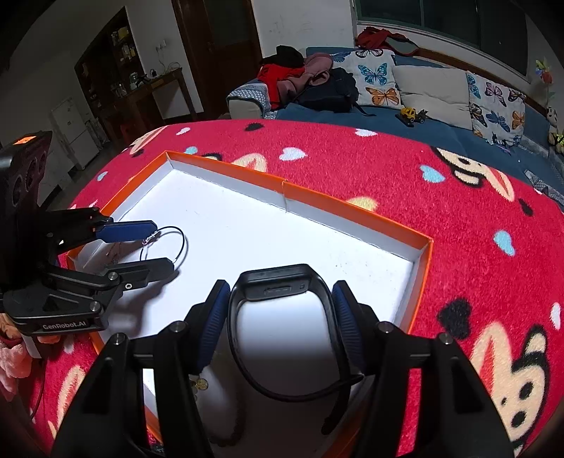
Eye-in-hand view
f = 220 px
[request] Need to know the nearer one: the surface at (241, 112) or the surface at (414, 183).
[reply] The surface at (414, 183).
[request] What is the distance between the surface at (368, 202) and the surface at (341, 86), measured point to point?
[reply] 1182 millimeters.
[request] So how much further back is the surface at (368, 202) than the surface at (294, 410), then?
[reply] 89 millimeters.
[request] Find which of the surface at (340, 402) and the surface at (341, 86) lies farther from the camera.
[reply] The surface at (341, 86).
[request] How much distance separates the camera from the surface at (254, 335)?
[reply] 124 millimeters.
